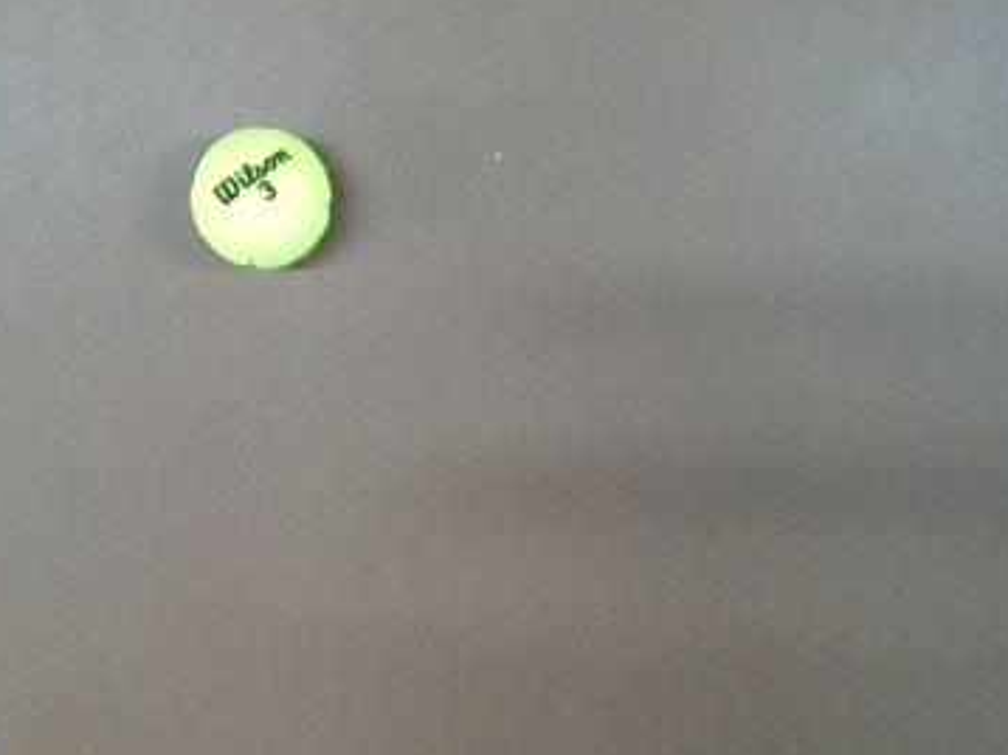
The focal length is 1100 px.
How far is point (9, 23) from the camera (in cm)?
55.5
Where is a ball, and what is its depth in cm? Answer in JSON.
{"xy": [260, 201], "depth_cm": 51.6}
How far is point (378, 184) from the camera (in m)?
0.57
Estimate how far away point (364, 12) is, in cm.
55.3
